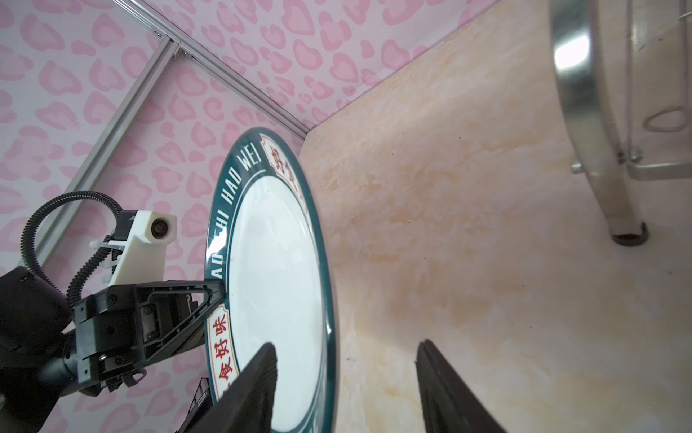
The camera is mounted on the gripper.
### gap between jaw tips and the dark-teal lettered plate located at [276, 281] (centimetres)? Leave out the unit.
7.5

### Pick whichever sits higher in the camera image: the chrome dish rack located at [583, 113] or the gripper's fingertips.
the chrome dish rack located at [583, 113]

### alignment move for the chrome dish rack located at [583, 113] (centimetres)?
right by 9.6; up by 7.9

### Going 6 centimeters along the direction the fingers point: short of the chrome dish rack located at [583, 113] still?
no

